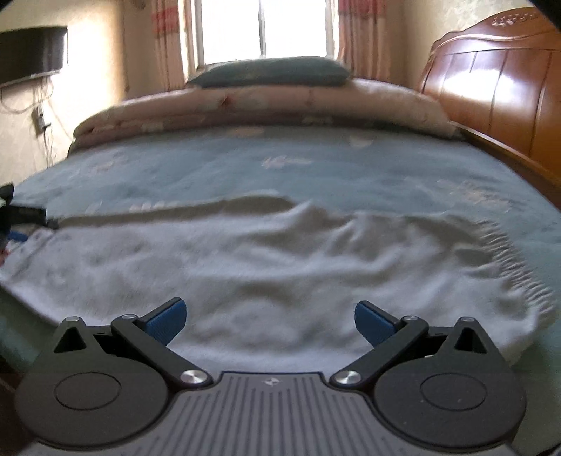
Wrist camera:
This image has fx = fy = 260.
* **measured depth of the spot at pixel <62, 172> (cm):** 69.1
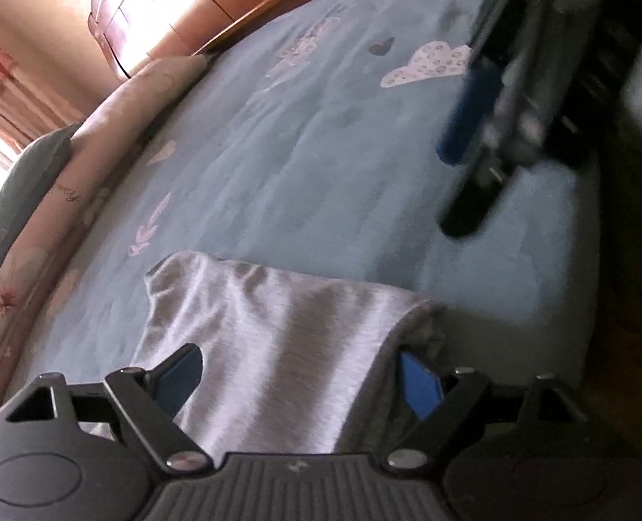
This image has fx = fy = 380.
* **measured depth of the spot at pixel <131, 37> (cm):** 116.3
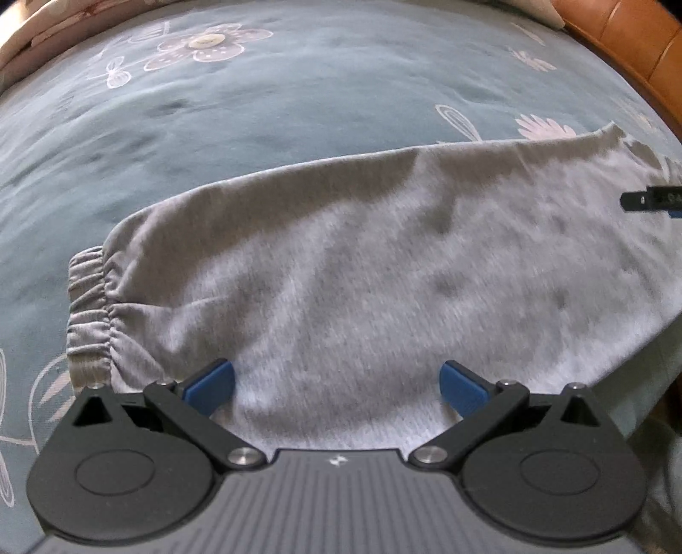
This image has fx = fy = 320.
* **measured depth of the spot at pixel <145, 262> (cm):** 14.1
